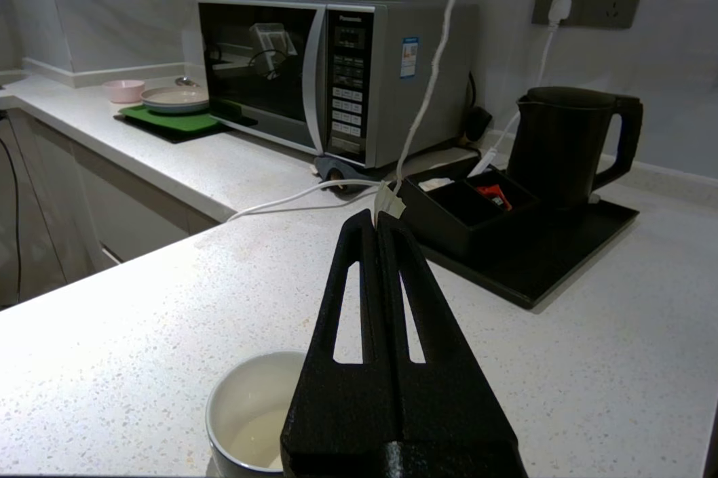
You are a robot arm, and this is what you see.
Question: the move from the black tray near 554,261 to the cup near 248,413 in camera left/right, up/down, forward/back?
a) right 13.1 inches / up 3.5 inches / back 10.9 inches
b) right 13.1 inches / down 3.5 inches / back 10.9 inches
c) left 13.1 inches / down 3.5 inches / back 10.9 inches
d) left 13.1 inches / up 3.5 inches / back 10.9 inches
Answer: c

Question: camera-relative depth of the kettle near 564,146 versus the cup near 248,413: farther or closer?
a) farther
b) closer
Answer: a

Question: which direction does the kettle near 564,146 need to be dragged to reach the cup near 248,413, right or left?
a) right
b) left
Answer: b

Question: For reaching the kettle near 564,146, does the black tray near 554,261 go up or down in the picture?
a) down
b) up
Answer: b

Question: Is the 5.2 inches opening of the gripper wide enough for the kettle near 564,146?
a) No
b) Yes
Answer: a

